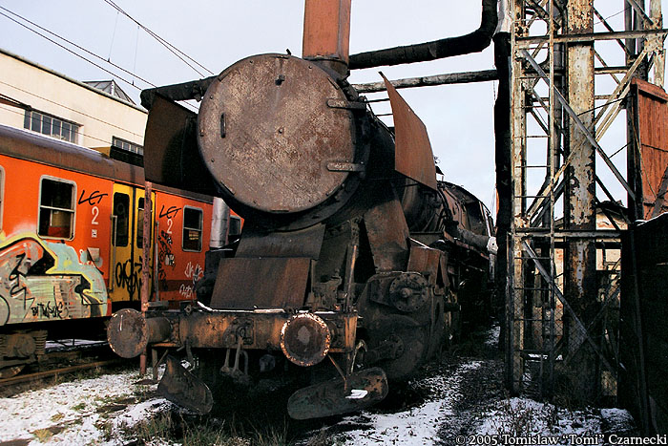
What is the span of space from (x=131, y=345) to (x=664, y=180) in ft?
18.7

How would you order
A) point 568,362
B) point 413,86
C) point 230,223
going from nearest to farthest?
point 568,362
point 413,86
point 230,223

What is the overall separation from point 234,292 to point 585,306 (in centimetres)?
415

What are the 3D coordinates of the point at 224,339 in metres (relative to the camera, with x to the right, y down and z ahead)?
(-0.88, 0.94, 4.54)

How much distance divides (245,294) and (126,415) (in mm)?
1729

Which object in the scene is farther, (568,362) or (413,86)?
(413,86)

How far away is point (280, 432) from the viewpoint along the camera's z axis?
4797 millimetres

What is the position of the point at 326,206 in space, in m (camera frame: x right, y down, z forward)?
(-0.07, -0.15, 5.33)

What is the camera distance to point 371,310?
5230 mm

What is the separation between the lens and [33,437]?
16.1ft

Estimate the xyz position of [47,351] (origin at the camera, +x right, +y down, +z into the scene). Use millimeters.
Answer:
(-4643, 2086, 9117)

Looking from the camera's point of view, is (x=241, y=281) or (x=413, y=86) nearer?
(x=241, y=281)

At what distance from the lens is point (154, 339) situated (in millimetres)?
4516

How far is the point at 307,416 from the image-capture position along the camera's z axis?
4457mm

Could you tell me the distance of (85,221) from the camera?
8094 mm

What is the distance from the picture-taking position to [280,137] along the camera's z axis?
540cm

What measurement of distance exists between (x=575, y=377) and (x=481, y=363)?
6.78 ft

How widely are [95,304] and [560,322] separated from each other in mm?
6753

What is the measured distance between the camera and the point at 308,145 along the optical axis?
17.4 ft

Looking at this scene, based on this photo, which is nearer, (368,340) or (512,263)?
(368,340)

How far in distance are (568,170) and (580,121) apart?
0.59 m

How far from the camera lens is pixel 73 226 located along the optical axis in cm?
793

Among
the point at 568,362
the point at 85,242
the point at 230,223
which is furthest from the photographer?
the point at 230,223
